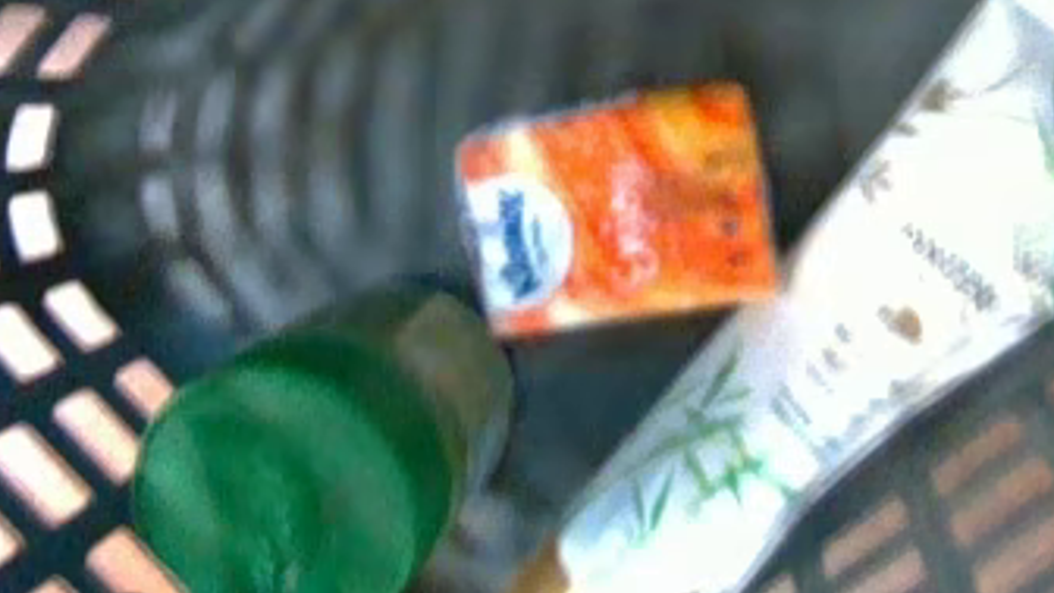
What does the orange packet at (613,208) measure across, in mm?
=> 54 millimeters
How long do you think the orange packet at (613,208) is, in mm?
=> 79 millimeters
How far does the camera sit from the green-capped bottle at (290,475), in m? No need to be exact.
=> 0.21 meters
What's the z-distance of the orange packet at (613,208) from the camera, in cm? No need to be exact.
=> 25 centimeters
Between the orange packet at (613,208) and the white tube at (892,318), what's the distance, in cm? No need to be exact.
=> 7 centimeters
